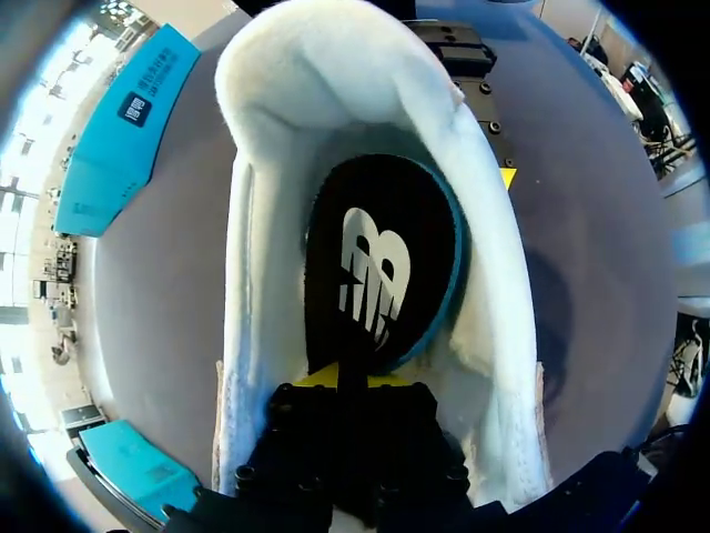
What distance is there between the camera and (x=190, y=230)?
178 millimetres

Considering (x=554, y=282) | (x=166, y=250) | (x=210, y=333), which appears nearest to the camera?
(x=554, y=282)

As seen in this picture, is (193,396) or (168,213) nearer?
(193,396)

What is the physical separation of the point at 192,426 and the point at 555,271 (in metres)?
0.353

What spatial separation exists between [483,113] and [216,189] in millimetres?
225

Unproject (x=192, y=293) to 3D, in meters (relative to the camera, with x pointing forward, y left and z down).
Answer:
(0.171, 0.142, 0.019)

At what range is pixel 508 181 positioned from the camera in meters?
0.118

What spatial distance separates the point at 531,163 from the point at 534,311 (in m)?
0.099

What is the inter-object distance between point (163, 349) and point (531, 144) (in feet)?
1.256

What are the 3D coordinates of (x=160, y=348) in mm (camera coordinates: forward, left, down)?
(184, 213, 84)

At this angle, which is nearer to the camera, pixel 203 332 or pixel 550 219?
pixel 550 219

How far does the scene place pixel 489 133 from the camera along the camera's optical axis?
121 millimetres

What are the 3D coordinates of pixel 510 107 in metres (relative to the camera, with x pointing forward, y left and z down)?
(0.117, -0.122, -0.128)

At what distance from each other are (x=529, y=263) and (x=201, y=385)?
0.905ft

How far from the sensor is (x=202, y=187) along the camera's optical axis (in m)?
0.179

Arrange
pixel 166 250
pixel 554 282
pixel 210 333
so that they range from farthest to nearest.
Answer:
1. pixel 166 250
2. pixel 210 333
3. pixel 554 282

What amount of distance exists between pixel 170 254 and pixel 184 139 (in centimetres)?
15.0

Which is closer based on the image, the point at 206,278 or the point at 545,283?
the point at 545,283

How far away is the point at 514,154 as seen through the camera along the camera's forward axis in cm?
11.7

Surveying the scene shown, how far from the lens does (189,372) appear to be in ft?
0.557

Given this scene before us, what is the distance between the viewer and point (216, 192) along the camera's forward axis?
0.564 feet

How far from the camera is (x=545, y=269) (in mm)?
109

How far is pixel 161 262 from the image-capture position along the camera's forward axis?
18.8 cm
